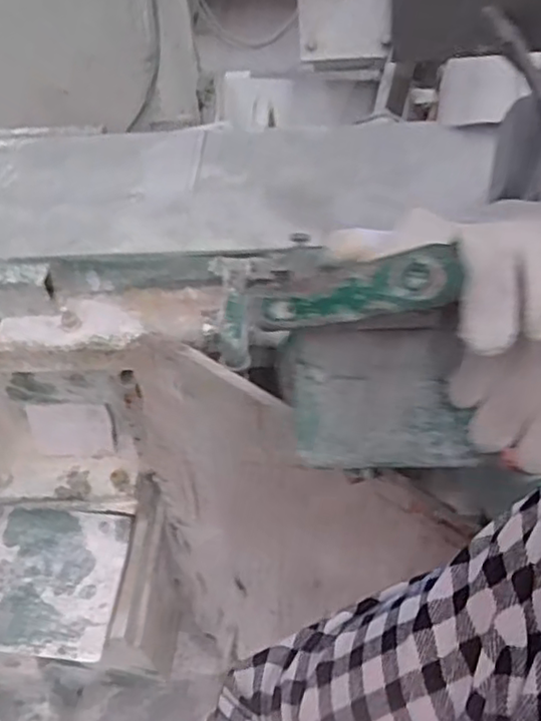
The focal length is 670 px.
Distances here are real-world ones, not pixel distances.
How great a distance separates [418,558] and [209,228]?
20.87 inches

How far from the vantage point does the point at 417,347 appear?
1.321 feet

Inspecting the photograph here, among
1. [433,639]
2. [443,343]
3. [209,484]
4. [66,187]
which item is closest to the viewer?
[433,639]

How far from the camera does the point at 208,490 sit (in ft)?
3.149

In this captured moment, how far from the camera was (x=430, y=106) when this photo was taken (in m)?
1.101

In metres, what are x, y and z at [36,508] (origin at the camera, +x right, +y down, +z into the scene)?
(-0.375, 0.247, 1.097)

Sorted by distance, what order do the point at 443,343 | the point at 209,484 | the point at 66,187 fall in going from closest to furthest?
the point at 443,343, the point at 209,484, the point at 66,187

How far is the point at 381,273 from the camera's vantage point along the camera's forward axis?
0.298 m

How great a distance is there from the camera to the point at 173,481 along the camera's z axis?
1023 mm

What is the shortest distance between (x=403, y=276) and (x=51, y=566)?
927 mm

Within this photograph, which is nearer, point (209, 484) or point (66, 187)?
point (209, 484)

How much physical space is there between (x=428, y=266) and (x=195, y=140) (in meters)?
0.867

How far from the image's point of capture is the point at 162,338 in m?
0.821

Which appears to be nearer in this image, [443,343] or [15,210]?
[443,343]

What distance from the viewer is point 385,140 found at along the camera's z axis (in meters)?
1.050

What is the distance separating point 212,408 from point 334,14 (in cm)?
74.8

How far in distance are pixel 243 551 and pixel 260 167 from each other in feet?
1.830

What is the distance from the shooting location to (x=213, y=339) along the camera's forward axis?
0.848m

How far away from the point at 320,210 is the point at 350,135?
21.4 cm

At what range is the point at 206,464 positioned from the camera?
36.35 inches

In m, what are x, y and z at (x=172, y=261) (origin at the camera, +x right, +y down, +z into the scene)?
(-0.126, -0.126, 0.916)

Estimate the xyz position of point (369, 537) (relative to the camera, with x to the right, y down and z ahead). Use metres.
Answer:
(0.110, 0.196, 0.707)
